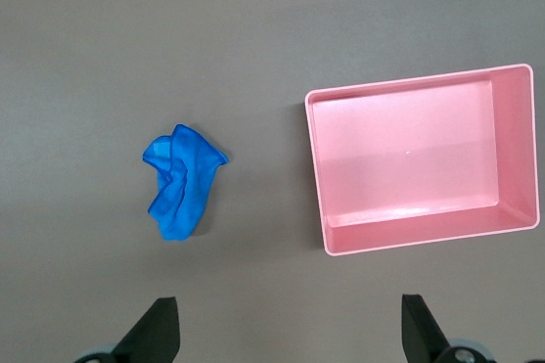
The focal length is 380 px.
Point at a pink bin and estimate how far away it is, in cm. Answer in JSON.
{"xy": [425, 158], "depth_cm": 63.2}
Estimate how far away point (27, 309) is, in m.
0.664
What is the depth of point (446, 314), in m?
0.676
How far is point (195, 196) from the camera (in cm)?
61.5
